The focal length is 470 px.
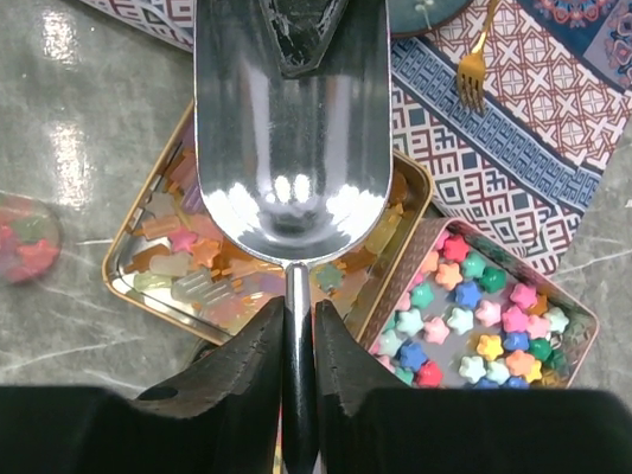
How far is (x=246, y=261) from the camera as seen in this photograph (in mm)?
362

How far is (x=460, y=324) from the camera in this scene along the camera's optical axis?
39.8 centimetres

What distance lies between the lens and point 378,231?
37.7 centimetres

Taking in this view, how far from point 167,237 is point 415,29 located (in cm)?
25.5

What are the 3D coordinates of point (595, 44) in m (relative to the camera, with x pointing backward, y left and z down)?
(-0.444, -0.265, -0.183)

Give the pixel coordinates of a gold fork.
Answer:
(477, 70)

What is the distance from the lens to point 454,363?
406mm

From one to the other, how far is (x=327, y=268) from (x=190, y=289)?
108 millimetres

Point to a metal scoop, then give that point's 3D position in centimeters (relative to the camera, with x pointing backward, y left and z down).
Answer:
(292, 148), at (-14.3, 0.7, -2.7)

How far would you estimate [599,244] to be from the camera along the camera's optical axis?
44.8 cm

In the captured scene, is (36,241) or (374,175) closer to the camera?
(374,175)

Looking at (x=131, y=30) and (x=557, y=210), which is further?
(x=557, y=210)

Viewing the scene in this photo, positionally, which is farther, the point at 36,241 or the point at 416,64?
the point at 416,64

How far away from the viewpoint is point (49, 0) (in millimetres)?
344

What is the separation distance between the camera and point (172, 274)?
350 mm

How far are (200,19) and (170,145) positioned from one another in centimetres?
18.5

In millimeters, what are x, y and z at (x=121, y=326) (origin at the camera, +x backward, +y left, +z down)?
(-354, 149, 69)

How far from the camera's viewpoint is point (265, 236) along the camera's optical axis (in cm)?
13.6

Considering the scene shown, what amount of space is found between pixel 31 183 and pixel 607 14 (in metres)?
0.527
